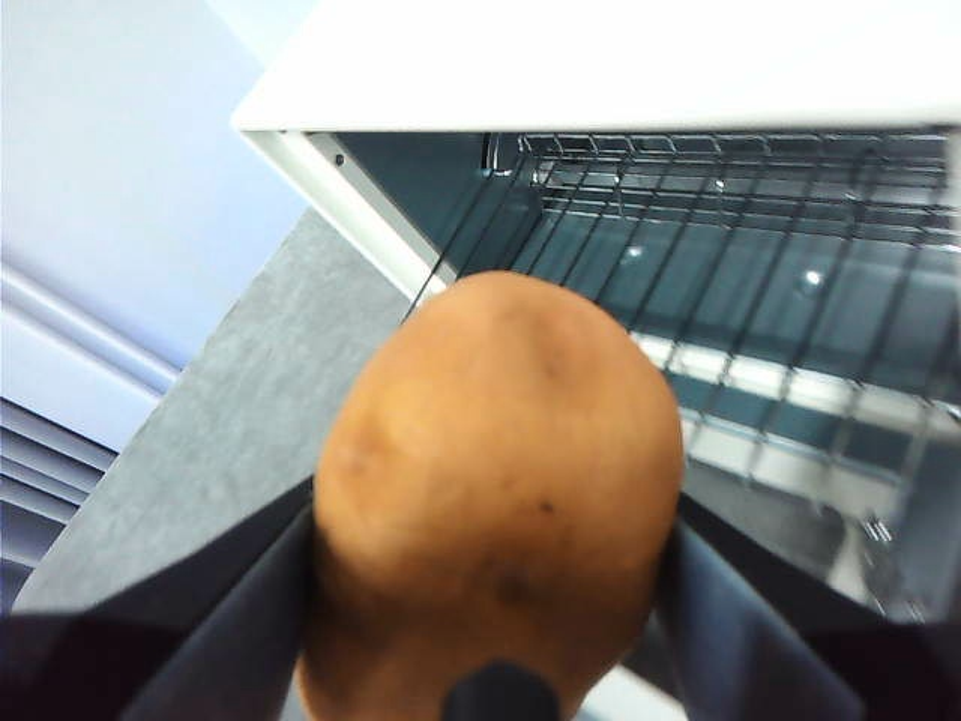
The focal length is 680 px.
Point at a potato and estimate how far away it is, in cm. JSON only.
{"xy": [502, 479], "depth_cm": 8.8}
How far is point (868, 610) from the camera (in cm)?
8.5
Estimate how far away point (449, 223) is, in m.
0.382
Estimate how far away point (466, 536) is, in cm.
8.9
